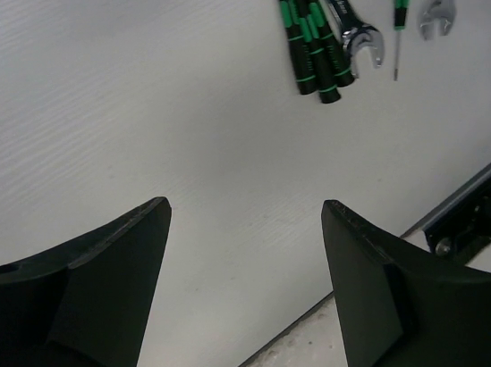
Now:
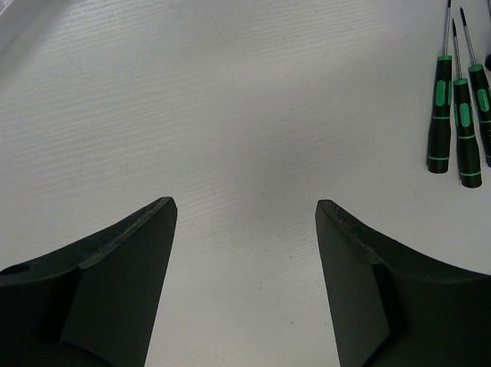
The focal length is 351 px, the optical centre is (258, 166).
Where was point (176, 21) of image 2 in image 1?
out of view
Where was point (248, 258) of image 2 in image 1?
hidden
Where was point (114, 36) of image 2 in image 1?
out of view
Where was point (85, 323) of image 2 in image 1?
on the gripper
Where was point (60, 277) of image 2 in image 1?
on the gripper
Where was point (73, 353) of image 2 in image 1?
on the gripper
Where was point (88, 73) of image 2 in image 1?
out of view
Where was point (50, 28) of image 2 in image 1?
out of view
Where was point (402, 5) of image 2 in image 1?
out of view
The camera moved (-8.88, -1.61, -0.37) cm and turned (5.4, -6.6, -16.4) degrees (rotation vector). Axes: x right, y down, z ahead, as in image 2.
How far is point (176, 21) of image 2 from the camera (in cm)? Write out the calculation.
Same point in image 1: out of view, so can't triangulate
Depth by eye ≈ 23.3 cm
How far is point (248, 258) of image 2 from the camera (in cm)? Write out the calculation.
Same point in image 1: hidden, so can't triangulate
Depth by eye ≈ 30.0 cm
